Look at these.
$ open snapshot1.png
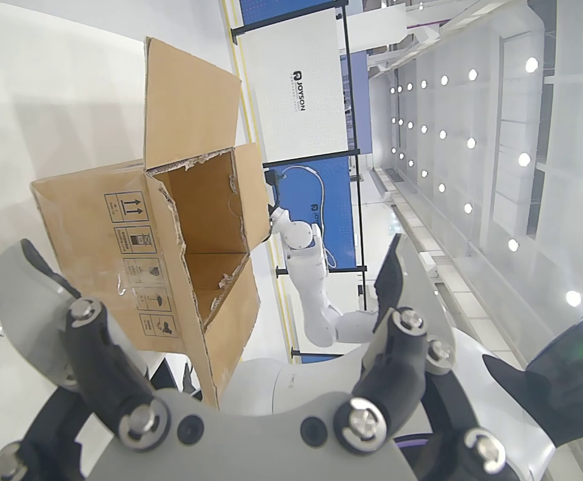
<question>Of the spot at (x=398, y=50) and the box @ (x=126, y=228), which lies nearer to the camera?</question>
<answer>the box @ (x=126, y=228)</answer>
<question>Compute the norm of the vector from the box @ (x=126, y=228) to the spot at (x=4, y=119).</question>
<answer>around 0.18 m</answer>
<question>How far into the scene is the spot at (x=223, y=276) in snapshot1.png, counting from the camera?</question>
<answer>around 0.53 m</answer>
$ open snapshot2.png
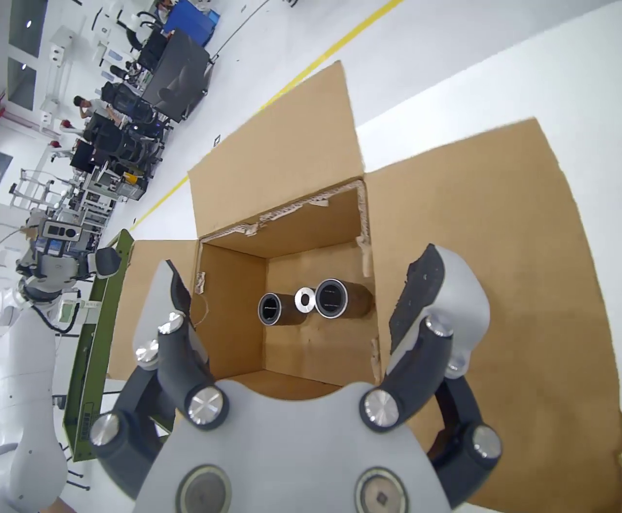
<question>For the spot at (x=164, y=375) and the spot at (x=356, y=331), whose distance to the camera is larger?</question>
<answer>the spot at (x=356, y=331)</answer>
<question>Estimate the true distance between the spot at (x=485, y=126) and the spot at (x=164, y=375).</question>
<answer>around 0.41 m</answer>
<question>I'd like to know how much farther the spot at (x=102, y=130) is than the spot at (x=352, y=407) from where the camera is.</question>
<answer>around 3.03 m</answer>
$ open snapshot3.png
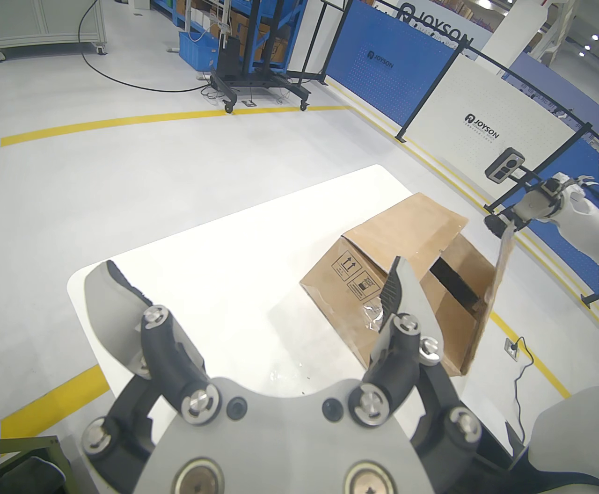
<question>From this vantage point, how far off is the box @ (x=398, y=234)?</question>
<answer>around 0.35 m</answer>
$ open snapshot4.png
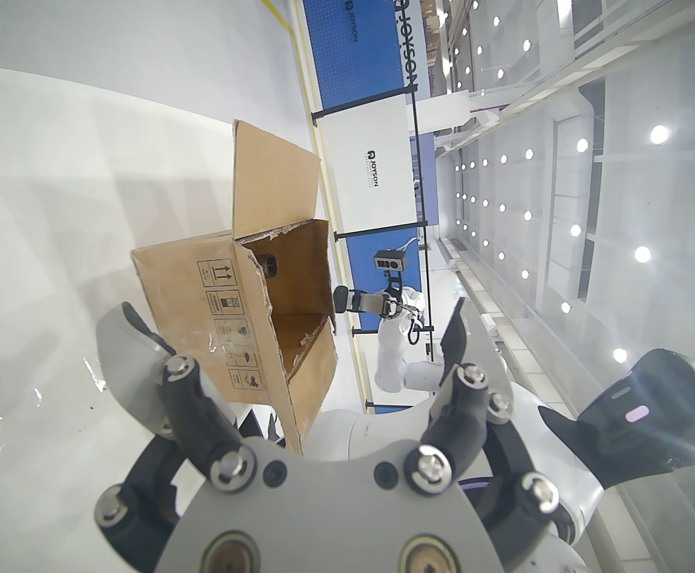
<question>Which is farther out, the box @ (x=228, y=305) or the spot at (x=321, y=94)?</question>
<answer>the spot at (x=321, y=94)</answer>
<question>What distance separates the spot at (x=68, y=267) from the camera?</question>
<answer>around 0.26 m</answer>
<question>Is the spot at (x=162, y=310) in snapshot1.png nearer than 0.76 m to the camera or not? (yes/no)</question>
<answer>yes</answer>
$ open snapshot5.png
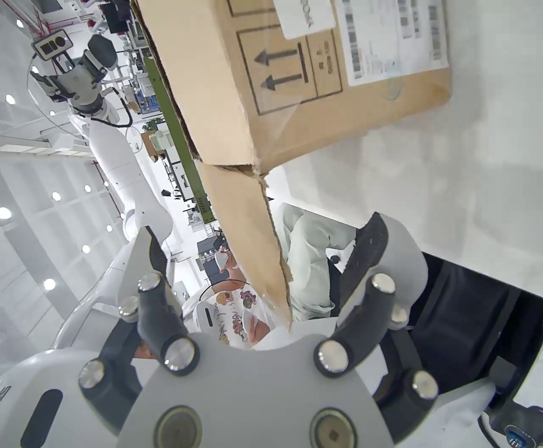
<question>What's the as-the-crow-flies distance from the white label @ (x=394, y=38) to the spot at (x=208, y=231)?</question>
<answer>around 6.30 m</answer>
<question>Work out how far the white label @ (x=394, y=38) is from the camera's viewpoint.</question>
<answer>around 0.10 m</answer>
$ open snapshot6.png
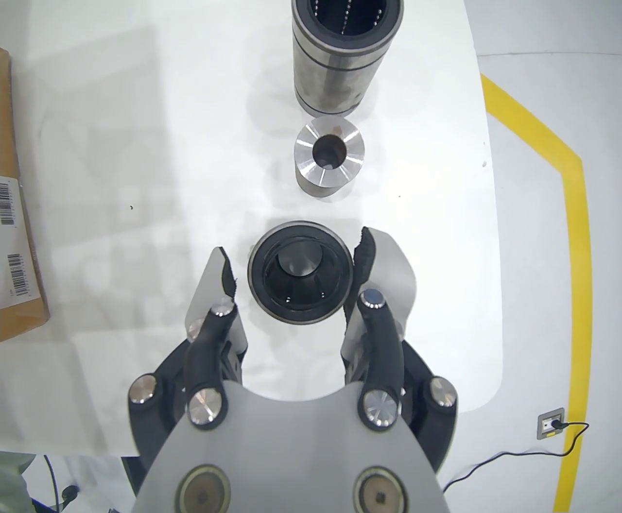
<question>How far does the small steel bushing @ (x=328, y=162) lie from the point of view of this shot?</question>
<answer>around 0.12 m</answer>
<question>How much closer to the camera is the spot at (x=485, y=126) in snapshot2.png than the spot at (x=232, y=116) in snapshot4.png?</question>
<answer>1.28 m</answer>
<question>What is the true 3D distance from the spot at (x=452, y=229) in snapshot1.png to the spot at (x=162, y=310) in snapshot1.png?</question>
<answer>around 7.55 m</answer>
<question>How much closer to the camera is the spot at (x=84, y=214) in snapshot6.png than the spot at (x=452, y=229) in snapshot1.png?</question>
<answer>6.70 m</answer>
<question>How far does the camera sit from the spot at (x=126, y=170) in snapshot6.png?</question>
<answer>around 0.17 m</answer>
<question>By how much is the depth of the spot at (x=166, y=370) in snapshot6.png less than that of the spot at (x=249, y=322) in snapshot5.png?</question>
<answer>0.60 m</answer>
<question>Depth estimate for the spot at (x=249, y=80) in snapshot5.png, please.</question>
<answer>around 0.08 m</answer>
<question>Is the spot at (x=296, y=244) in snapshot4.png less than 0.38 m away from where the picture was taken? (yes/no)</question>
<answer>no</answer>
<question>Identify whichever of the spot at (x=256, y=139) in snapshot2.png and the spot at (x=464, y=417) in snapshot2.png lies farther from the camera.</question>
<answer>the spot at (x=256, y=139) in snapshot2.png</answer>
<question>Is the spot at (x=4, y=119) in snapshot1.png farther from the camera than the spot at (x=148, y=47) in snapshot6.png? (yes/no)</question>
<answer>yes</answer>
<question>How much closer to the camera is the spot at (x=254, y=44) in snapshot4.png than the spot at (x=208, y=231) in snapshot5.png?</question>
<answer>4.29 m</answer>
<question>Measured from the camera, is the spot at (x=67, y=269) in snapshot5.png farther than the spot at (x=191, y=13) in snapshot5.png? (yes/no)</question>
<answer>yes</answer>
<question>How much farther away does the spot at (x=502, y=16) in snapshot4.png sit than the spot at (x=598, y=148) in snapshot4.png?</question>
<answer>around 0.73 m</answer>
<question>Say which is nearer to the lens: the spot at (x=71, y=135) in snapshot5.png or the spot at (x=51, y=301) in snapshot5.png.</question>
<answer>the spot at (x=51, y=301) in snapshot5.png</answer>
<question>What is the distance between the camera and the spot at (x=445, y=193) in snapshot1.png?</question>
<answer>around 6.96 m</answer>
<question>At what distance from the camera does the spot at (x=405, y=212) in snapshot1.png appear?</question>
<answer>around 7.49 m</answer>
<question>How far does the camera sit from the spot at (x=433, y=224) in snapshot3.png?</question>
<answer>around 0.39 m</answer>
